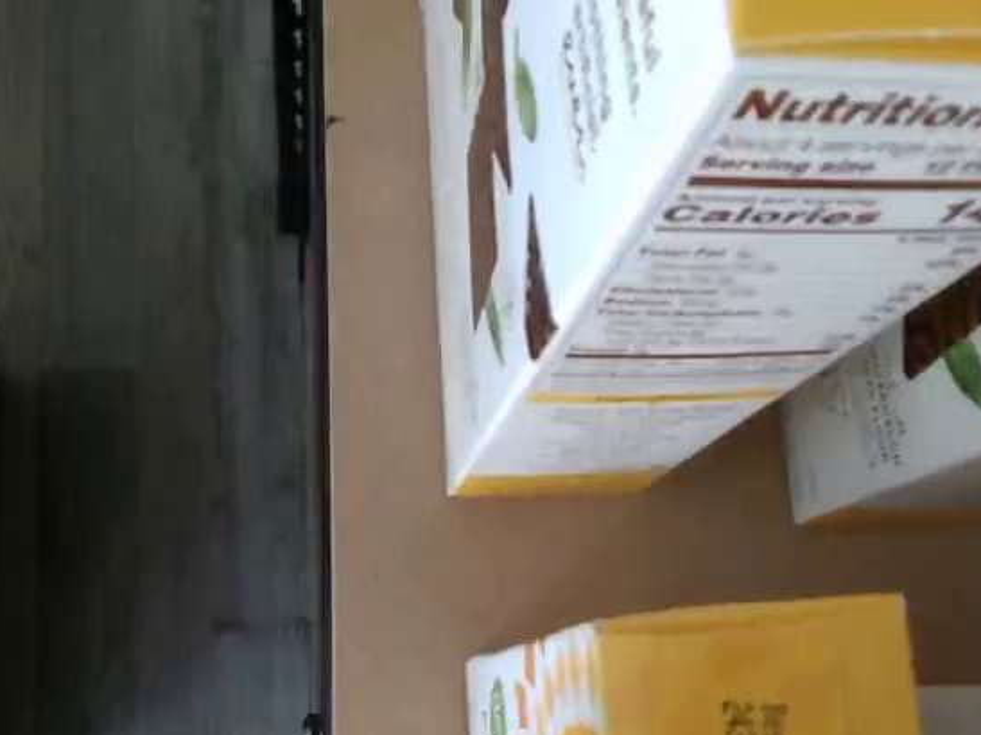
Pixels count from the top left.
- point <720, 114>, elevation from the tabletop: 0.185 meters
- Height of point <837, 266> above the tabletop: 0.151 meters
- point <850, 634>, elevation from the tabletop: 0.132 meters
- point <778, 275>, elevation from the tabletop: 0.148 meters
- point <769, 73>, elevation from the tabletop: 0.191 meters
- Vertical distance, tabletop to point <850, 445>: 0.034 meters
